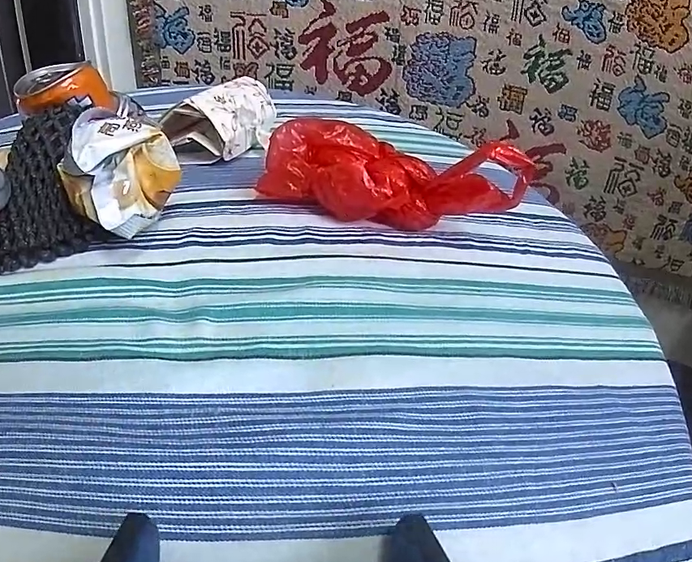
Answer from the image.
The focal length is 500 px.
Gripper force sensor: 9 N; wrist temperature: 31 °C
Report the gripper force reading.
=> The gripper force reading is 9 N.
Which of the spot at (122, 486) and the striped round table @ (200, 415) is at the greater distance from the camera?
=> the striped round table @ (200, 415)
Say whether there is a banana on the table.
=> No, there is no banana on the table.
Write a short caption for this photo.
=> Crumpled packaging and other litter lie on a table with a striped cloth, in front of a patterned fabric hanging.
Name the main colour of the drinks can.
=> The can is mainly orange.
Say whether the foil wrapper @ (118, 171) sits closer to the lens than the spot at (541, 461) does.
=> no
